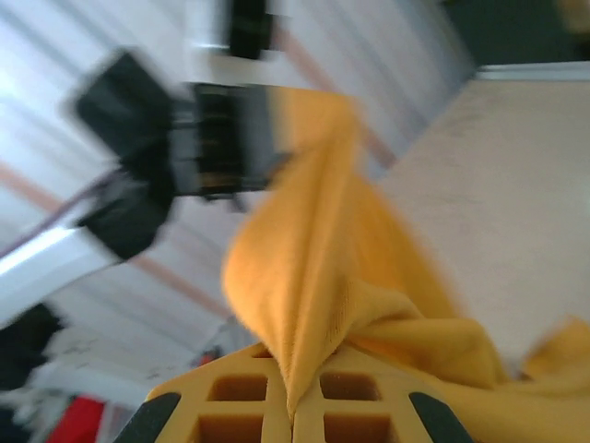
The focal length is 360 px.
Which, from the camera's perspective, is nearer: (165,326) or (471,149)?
(471,149)

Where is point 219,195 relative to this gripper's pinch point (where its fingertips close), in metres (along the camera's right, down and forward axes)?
(-0.048, -0.049, 0.140)

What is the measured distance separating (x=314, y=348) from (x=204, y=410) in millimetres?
24

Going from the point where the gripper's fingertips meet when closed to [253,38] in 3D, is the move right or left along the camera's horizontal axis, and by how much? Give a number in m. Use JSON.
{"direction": "left", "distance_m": 0.026}

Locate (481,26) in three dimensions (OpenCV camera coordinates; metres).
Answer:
(0.420, -0.428, 0.800)

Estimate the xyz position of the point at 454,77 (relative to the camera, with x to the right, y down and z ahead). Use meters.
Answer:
(0.356, -0.311, 0.795)

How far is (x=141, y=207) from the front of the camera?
300 millimetres

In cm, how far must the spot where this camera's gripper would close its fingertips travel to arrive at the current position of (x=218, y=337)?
82.0

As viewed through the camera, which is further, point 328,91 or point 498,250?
point 328,91

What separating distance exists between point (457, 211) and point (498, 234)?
0.085 meters

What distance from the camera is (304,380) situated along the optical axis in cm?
6.6

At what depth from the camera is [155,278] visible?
777mm

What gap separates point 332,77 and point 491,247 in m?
0.452

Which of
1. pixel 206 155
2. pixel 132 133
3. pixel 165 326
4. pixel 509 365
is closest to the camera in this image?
pixel 206 155

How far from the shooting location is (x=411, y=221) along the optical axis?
628 millimetres

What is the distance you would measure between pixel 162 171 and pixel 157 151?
0.020m

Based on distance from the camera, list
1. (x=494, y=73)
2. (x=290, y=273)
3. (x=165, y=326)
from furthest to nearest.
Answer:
1. (x=165, y=326)
2. (x=494, y=73)
3. (x=290, y=273)

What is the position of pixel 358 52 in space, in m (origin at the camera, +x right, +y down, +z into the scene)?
(0.132, -0.338, 0.731)

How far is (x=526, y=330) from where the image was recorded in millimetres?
395

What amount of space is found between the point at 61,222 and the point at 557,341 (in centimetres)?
49.5

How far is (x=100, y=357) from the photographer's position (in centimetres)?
45.1

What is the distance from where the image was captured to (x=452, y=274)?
507mm

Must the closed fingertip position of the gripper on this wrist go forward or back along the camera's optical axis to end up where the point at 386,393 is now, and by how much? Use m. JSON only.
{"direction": "back", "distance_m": 0.031}

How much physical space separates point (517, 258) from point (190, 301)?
64.9 centimetres

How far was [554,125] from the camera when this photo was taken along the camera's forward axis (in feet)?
1.756

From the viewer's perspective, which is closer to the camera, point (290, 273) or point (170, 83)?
point (290, 273)

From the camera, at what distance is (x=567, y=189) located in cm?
46.0
